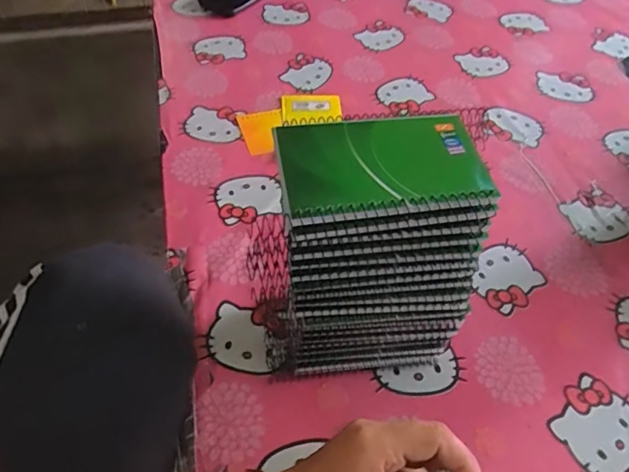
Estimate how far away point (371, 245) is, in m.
0.368
